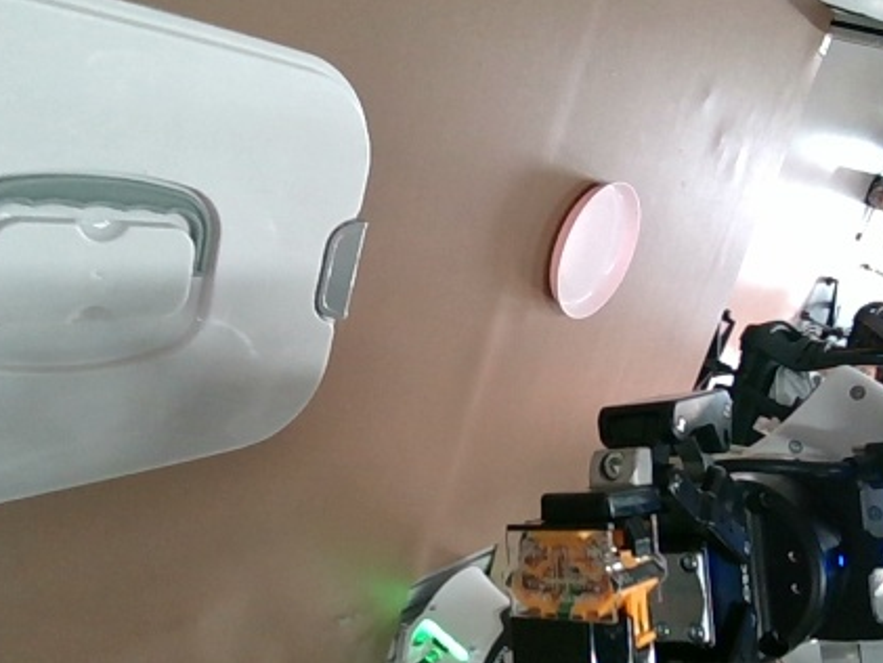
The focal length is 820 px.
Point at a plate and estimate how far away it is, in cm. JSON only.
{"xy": [598, 238], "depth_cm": 106.0}
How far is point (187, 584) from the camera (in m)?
0.74
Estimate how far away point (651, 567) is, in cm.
26.6
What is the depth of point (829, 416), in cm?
34.7
